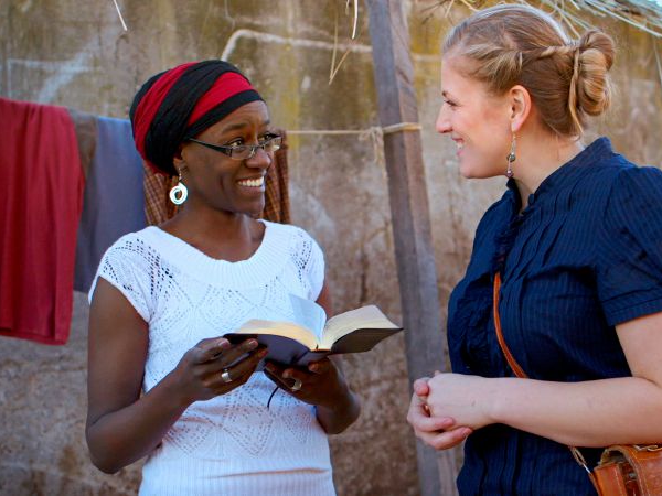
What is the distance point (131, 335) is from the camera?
214 centimetres

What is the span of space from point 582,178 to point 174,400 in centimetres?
98

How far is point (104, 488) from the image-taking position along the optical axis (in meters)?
3.67

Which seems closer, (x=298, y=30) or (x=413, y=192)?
(x=413, y=192)

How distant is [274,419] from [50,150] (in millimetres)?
1404

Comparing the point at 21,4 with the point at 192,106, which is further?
the point at 21,4

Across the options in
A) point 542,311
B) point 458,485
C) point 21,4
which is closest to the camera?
point 542,311

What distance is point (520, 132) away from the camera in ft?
6.10

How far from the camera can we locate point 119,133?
10.7ft

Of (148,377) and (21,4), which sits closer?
(148,377)

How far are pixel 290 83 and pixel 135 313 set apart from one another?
7.79 ft

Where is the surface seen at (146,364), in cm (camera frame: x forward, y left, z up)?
(222, 44, -28)

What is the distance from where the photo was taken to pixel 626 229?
162cm

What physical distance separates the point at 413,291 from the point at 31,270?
4.48 ft

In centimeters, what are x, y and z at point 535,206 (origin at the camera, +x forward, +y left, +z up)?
(183, -41, 8)

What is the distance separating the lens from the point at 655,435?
63.1 inches

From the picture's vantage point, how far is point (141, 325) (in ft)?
7.09

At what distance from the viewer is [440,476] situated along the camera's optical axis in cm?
341

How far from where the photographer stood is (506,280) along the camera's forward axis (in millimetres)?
1788

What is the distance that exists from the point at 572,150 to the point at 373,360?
106 inches

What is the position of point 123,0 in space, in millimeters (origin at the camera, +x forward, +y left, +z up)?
(3936, 887, 1058)

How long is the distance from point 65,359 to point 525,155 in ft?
7.79

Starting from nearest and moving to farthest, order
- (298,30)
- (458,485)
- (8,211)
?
(458,485) → (8,211) → (298,30)
